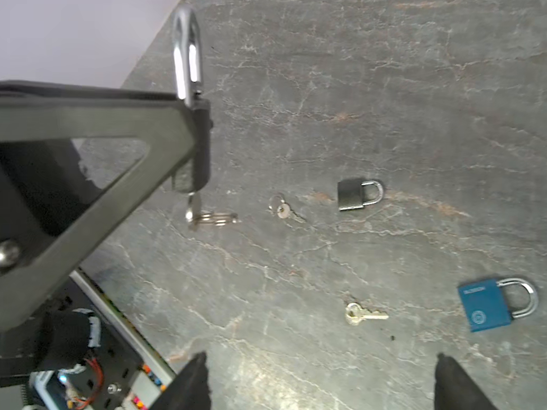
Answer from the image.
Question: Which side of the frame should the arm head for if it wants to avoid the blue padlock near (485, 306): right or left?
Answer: left

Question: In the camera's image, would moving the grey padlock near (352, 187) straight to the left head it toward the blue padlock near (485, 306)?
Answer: no

